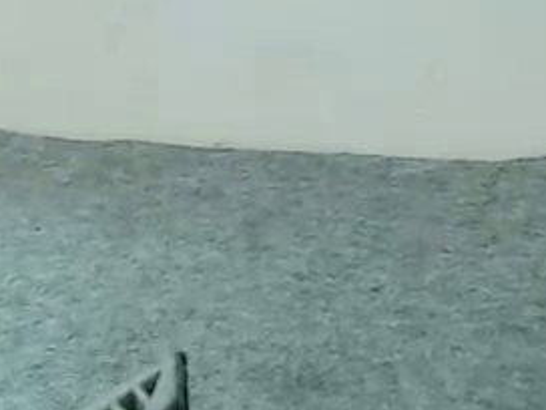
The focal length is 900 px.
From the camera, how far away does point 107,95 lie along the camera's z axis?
0.560 meters

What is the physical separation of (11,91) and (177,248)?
213 mm

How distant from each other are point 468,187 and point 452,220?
0.106 feet

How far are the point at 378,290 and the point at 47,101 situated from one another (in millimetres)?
290

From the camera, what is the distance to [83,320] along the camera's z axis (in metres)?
0.398

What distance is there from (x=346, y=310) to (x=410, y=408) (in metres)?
0.067

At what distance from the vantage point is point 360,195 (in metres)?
0.463

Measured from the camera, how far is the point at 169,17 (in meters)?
0.517

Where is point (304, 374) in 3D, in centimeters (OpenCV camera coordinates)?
(1.2, 6.5, 34.5)

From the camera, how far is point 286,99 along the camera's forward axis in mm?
513

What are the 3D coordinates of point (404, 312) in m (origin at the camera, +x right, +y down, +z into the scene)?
(0.054, 0.044, 0.370)

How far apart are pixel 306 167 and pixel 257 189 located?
0.032 meters

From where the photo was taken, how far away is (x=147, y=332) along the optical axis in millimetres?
382

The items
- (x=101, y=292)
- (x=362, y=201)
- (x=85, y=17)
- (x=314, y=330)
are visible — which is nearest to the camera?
(x=314, y=330)

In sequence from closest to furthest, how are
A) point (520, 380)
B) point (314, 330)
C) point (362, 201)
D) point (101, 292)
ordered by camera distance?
1. point (520, 380)
2. point (314, 330)
3. point (101, 292)
4. point (362, 201)

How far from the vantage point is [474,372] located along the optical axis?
331 mm

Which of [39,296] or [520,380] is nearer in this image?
[520,380]

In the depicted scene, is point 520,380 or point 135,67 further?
point 135,67

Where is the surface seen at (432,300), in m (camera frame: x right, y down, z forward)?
(0.066, 0.040, 0.374)

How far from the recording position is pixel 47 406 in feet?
1.141

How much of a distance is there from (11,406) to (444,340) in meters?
0.170

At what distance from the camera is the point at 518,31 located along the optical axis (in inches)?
17.46

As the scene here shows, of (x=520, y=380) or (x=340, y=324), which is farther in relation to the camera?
(x=340, y=324)
